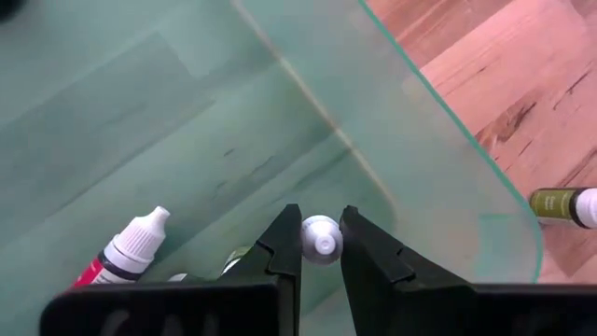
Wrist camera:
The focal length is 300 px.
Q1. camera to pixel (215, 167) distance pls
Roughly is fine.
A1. 0.14 m

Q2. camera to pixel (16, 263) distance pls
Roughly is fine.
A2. 0.13 m

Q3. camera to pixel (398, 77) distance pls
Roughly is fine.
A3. 0.15 m

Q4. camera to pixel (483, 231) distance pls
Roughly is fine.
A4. 0.15 m

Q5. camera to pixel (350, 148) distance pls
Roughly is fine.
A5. 0.15 m

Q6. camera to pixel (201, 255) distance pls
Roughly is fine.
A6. 0.13 m

